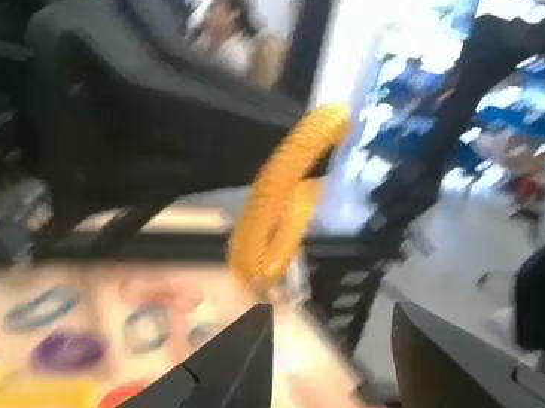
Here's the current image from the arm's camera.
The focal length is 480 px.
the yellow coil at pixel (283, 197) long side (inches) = 2.1
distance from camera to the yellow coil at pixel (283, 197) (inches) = 5.1
